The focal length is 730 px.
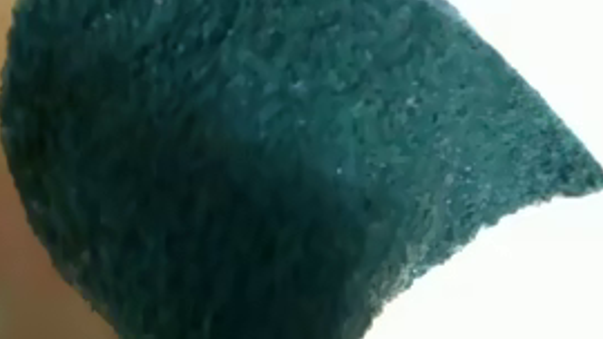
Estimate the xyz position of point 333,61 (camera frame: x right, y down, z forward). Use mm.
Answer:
(3, -11, 75)

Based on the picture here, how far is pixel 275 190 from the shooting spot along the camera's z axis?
74 millimetres

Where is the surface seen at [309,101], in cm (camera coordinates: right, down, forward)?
(0.1, -0.7, 7.4)

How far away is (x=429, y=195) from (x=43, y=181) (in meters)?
0.040

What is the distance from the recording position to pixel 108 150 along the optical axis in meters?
0.073

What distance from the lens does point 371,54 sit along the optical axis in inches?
2.98

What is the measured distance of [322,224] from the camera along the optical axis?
0.075 meters

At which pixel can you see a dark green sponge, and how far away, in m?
[271,152], 0.074 m

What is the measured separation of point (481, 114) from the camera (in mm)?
79

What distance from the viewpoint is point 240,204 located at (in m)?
0.074

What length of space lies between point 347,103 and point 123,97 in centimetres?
2.3

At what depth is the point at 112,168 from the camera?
0.073 m

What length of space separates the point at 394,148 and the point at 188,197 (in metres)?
0.022

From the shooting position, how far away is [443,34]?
78mm

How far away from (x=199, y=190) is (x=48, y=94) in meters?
0.018
